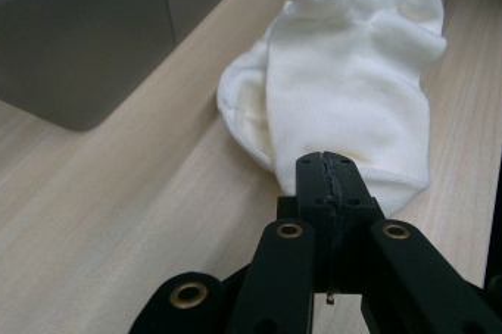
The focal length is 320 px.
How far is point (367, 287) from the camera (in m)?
0.074
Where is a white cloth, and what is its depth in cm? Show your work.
Location: (321, 93)
Opposite edges: (223, 76), (426, 100)
Span in pixels = sqrt((426 - 223)**2 + (100 - 76)**2) = 204 px
Real span ~ 9.9 cm
Depth = focal length * real span / span in pixels = 320 * 9.9 / 204 = 15.5 cm
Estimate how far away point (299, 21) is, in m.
0.145
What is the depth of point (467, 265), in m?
0.140
